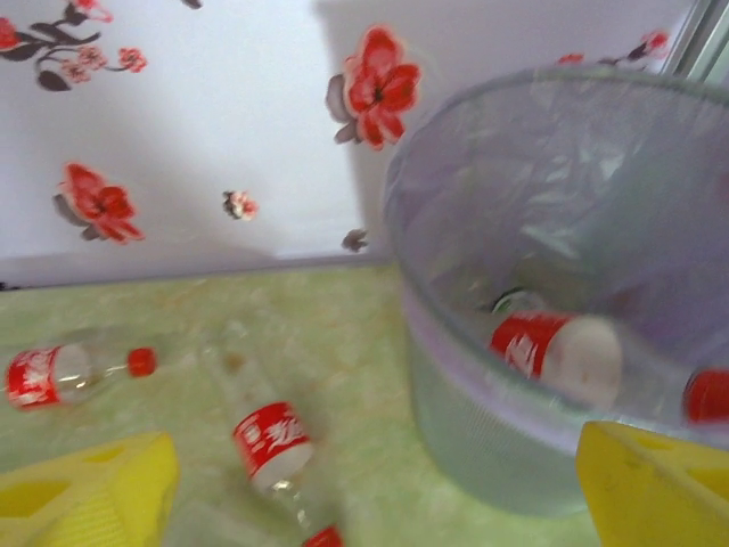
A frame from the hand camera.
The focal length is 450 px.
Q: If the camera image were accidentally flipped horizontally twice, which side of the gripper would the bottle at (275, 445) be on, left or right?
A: left
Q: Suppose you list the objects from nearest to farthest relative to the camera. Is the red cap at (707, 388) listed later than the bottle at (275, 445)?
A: no
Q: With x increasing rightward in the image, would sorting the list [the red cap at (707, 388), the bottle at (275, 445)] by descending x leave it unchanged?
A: yes
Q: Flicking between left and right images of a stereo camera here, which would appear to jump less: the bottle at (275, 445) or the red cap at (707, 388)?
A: the bottle
